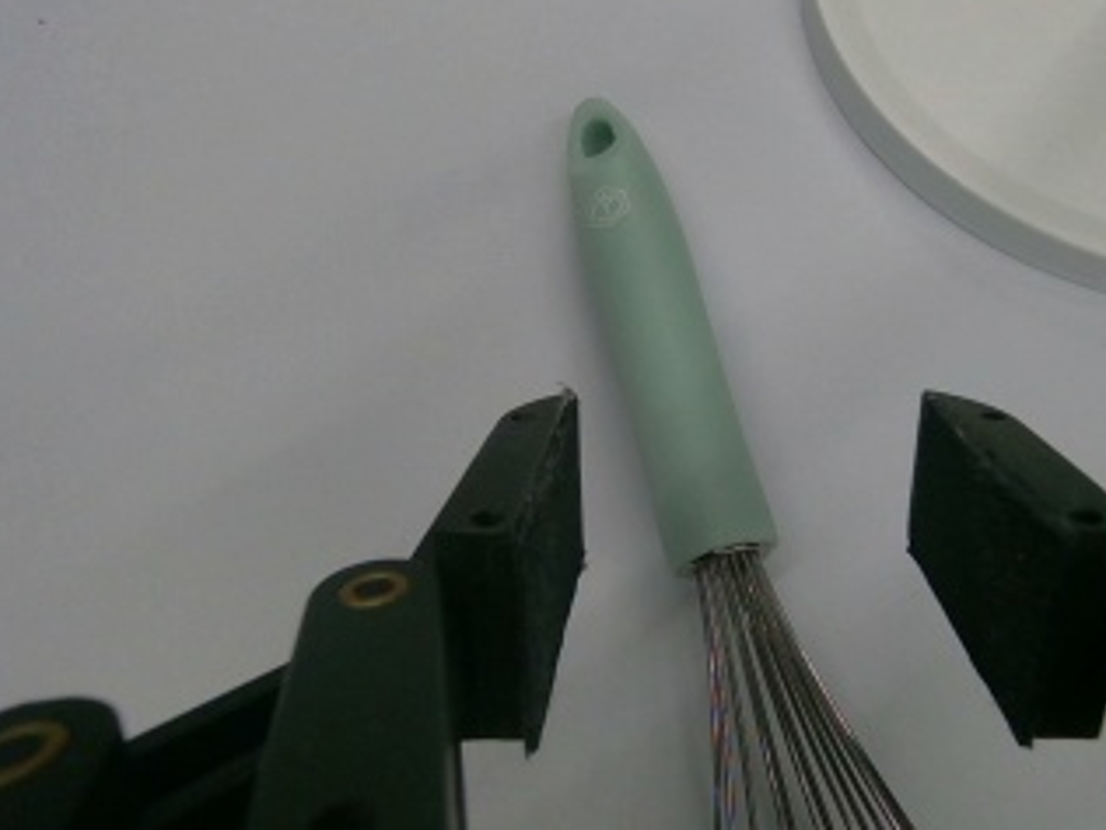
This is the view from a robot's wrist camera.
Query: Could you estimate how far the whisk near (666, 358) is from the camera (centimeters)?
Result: 15.7
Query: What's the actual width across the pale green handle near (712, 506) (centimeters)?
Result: 2.1
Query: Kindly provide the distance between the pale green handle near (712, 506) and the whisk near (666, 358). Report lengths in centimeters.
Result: 3.3
